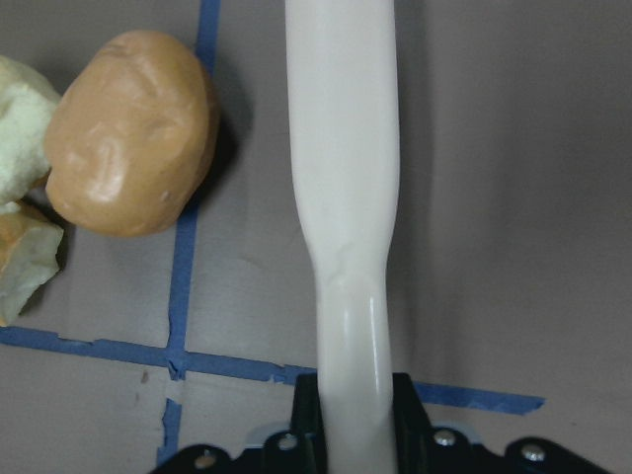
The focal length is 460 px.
Operator: Is it the case that pixel (x=464, y=244) is closer to the camera than pixel (x=382, y=334)? True or false?
Robot: False.
Operator: Along the viewing direction, how far away is pixel (x=64, y=331)? Tell me briefly.
Robot: It's roughly 22.6 cm from the lens.
Operator: I want to know how far pixel (x=115, y=276) is from the camera. Tell me briefly.
Robot: The depth is 22.5 cm.
Operator: I want to know how far pixel (x=561, y=69) is from the camera. Tell me briefly.
Robot: 21.7 cm or so.
Operator: Camera distance of pixel (x=492, y=436)? Tell me briefly.
Robot: Looks like 21.9 cm.
